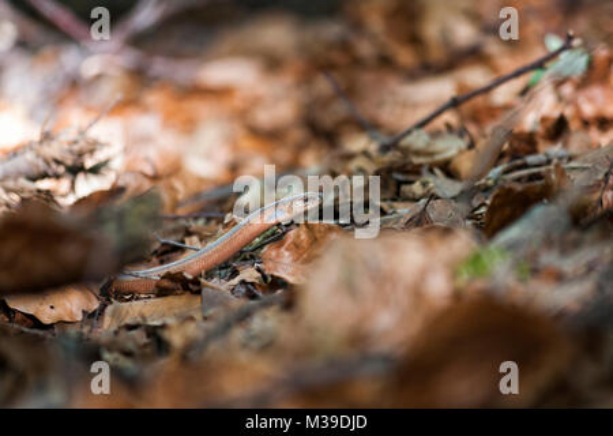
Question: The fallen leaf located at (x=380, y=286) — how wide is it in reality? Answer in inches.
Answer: 1.7

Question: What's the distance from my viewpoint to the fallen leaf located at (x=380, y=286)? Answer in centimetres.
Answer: 34.4

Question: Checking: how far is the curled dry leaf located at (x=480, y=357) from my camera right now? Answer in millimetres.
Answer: 332

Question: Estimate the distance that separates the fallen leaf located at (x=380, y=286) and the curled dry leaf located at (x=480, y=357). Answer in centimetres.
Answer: 4.5

